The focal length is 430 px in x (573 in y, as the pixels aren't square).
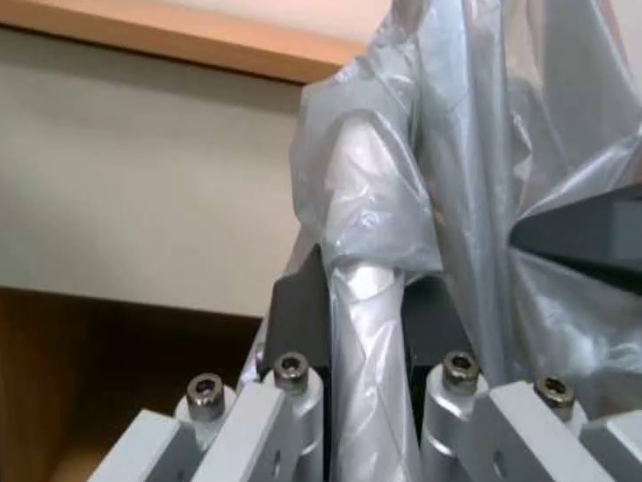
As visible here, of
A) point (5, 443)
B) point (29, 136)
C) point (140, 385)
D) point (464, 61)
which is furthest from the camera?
point (140, 385)

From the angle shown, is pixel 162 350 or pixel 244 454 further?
pixel 162 350

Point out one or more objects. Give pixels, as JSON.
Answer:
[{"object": "garbage bag", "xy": [369, 315]}]

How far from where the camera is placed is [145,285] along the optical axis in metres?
0.329

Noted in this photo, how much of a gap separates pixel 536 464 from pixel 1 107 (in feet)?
1.114

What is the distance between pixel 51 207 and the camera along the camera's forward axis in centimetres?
30.4

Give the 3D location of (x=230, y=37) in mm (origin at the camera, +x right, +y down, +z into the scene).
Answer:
(-58, -97, 277)

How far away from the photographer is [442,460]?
9.2 centimetres

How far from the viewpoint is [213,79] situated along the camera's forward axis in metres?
0.289

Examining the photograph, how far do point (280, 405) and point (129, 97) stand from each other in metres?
0.258

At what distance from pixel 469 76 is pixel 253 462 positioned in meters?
0.102

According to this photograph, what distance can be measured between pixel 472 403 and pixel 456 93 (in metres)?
0.069

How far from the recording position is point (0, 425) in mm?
360

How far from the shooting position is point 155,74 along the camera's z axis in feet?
0.936

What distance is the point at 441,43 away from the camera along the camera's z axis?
0.127 meters

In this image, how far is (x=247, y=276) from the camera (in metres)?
0.335

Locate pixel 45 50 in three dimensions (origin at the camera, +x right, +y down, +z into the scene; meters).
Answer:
(-0.177, -0.092, 0.274)
